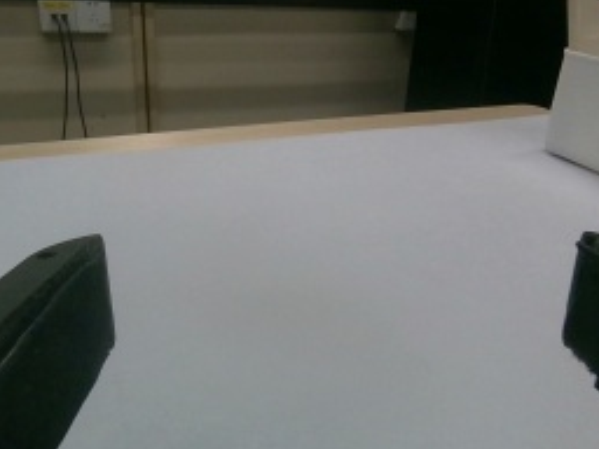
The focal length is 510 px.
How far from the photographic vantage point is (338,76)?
176.4 centimetres

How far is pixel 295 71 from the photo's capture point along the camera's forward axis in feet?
5.512

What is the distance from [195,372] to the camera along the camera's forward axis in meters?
0.210

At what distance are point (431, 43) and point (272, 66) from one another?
1.645ft

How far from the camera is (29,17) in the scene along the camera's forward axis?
1.211 meters

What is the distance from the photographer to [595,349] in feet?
0.297

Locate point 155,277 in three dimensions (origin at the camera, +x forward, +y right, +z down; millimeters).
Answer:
(265, -75, 28)

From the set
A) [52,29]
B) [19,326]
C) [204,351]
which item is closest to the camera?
[19,326]

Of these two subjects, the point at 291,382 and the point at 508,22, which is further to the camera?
the point at 508,22

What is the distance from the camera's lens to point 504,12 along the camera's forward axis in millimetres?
1406

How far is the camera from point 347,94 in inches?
71.64

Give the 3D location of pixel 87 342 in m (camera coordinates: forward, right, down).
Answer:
(0.083, -0.035, 0.019)

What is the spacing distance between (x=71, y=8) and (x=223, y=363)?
4.279 feet

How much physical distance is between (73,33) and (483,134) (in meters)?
1.149

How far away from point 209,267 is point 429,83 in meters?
1.344

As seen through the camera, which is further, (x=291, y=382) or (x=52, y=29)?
(x=52, y=29)

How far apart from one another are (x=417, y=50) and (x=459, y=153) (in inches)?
42.25

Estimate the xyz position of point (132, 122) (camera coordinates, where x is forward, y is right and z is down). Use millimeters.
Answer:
(1481, -492, -299)

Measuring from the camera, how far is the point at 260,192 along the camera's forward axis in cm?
36.2

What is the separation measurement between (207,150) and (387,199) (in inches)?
5.90

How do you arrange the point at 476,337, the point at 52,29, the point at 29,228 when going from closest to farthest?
the point at 476,337 < the point at 29,228 < the point at 52,29

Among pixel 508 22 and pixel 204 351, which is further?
pixel 508 22

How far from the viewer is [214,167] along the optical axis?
388mm
